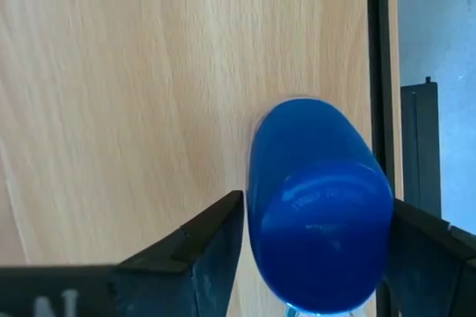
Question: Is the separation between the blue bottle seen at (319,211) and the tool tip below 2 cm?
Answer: No.

